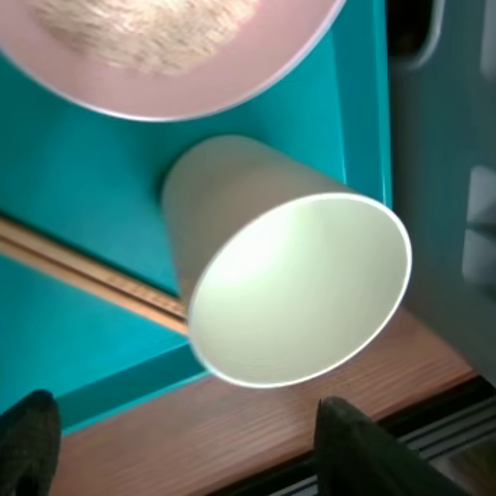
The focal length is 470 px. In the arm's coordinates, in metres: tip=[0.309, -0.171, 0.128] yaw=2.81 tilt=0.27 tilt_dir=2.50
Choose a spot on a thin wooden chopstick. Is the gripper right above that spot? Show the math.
Thin wooden chopstick: pixel (32, 259)
Where the gripper would land: (113, 178)
Offset right in the image: about -0.038 m
Offset up in the image: about -0.032 m
Image right, in the arm's axes = (cos(yaw), sin(yaw)) = (cos(2.81), sin(2.81)) = (-0.946, 0.326)
Image up, in the arm's axes = (-sin(yaw), cos(yaw)) = (-0.326, -0.946)
Move = offset right * image right + offset up * image up = -0.038 * (-0.946, 0.326) + (-0.032) * (-0.326, -0.946) = (0.046, 0.018) m
New position = tip + move = (0.309, -0.171) + (0.046, 0.018) = (0.355, -0.153) m
Length of the move = sqrt(0.046^2 + 0.018^2) = 0.049 m
Lined up (within 0.02 m)? 0.049 >= 0.02, so no
